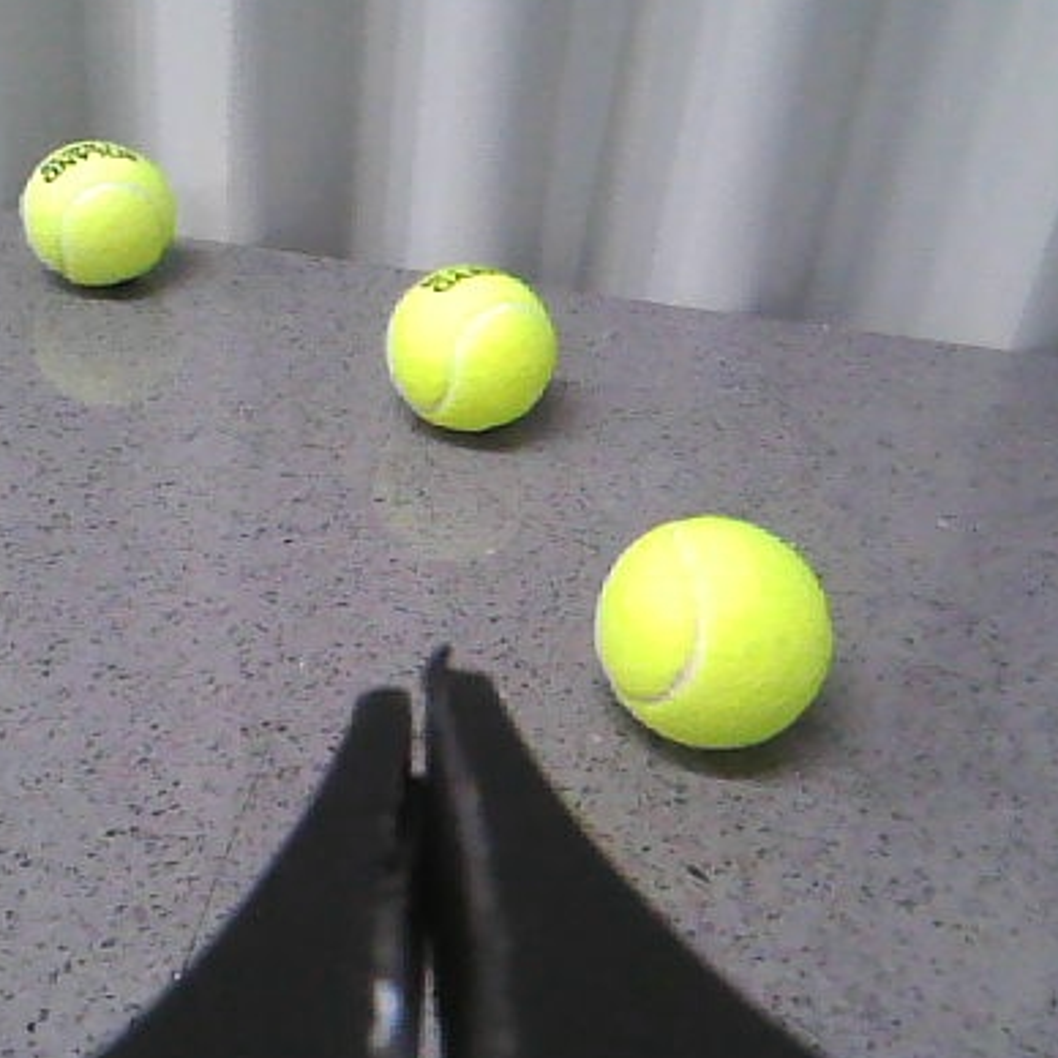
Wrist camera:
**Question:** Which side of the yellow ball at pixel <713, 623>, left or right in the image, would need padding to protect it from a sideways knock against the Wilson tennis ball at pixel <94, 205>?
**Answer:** Left

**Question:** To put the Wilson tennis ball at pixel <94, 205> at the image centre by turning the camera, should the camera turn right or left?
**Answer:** Left

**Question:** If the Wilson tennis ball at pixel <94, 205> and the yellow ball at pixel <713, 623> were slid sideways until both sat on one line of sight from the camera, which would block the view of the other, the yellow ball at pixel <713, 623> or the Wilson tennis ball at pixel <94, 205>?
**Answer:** The yellow ball

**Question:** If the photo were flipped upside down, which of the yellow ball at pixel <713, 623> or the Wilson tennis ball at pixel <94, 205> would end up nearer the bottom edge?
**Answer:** The Wilson tennis ball

